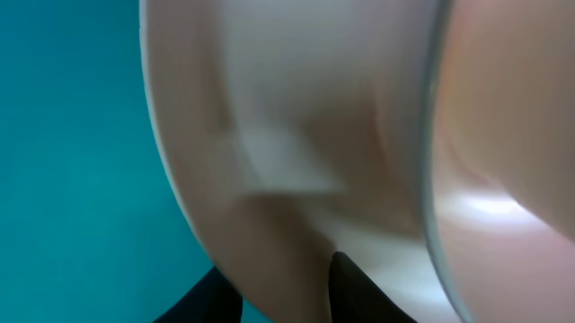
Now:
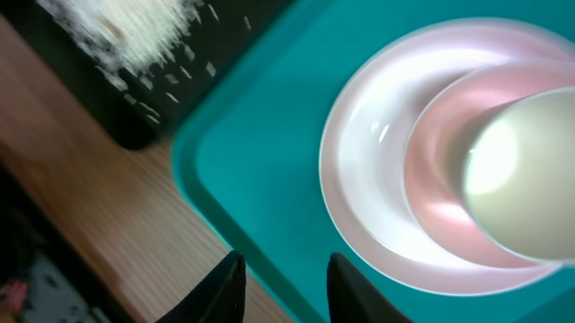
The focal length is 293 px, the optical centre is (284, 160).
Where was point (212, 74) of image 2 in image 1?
out of view
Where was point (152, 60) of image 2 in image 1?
out of view
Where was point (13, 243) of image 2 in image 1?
out of view
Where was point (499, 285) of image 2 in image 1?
out of view
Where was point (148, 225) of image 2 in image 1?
out of view
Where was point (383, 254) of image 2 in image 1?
out of view
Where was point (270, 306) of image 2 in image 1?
out of view
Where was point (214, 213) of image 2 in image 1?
out of view
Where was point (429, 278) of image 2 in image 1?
out of view
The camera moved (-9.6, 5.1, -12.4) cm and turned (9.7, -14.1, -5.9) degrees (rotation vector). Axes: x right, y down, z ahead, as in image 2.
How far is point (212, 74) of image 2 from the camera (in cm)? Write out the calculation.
In image 1: out of view, so can't triangulate
Depth ~ 24.0 cm
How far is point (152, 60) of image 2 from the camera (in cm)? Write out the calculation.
In image 1: out of view, so can't triangulate
Depth ~ 24.9 cm
